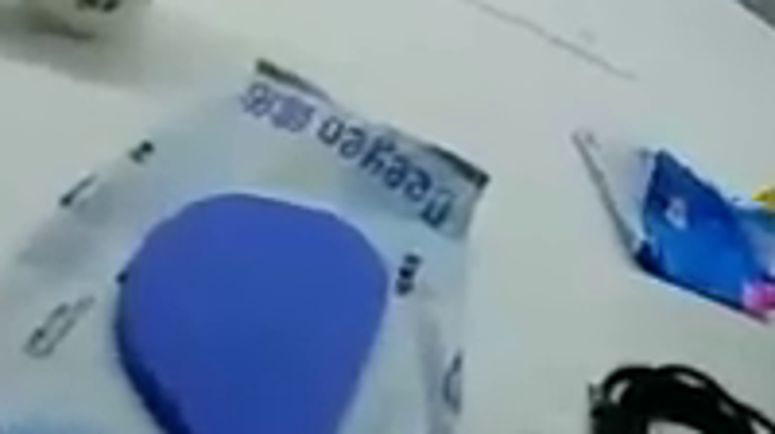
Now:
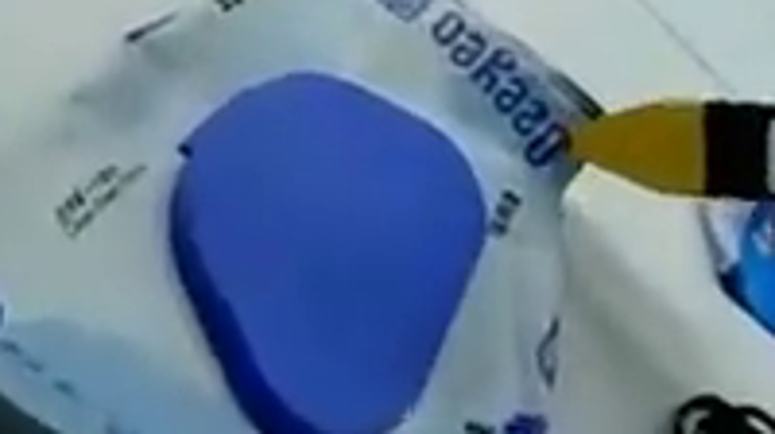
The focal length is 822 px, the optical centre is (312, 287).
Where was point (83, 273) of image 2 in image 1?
[52, 384]
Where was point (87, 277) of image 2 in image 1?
[56, 386]
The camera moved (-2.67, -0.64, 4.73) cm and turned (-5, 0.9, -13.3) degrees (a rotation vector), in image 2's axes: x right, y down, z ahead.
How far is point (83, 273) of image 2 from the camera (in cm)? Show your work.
In image 1: (52, 384)
Lens distortion: too large to triangulate
Depth by eye ≈ 13.7 cm
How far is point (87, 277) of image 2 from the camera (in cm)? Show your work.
In image 1: (56, 386)
Lens distortion: too large to triangulate
Depth by eye ≈ 13.7 cm
